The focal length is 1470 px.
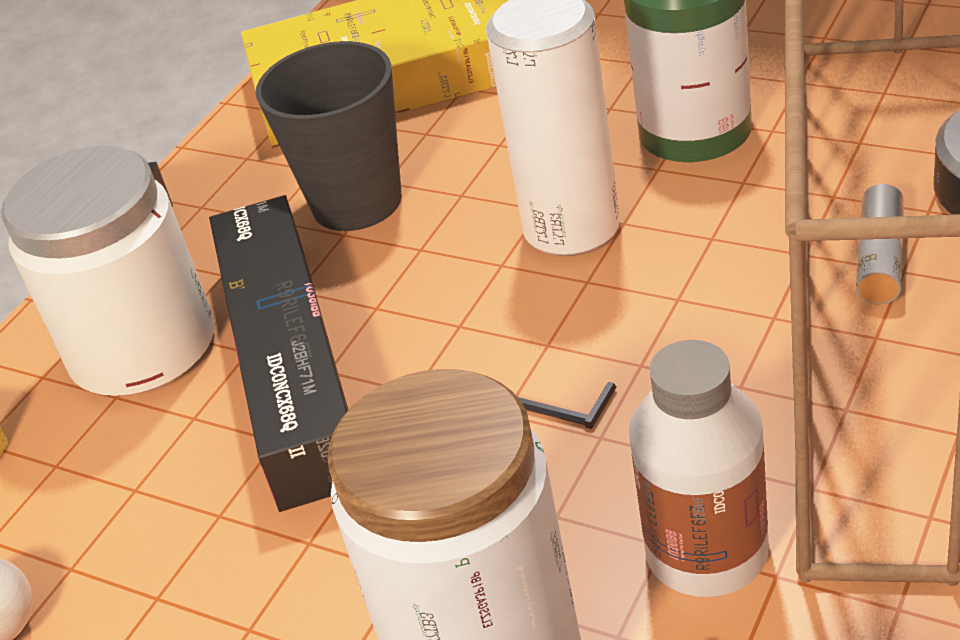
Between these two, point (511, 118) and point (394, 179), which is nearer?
point (511, 118)

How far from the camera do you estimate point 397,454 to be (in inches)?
19.16

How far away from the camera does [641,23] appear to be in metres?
0.78

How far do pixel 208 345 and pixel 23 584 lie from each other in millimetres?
174

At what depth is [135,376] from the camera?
2.430 feet

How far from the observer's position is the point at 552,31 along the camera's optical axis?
697mm

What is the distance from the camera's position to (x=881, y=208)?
0.74 meters

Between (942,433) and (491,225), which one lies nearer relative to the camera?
(942,433)

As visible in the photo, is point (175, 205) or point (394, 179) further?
point (175, 205)

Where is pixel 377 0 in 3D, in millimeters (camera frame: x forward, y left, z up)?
(953, 67, 207)

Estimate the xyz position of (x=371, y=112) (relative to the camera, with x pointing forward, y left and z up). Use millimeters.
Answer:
(779, 58, 110)

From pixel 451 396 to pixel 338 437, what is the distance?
4.1cm

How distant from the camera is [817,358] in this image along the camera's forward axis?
696 millimetres

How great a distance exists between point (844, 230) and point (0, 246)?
178.4cm

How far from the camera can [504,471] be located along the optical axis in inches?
18.63

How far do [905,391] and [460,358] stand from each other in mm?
215

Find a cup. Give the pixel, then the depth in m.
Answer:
(340, 142), 0.781 m

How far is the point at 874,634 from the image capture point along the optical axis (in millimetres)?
578
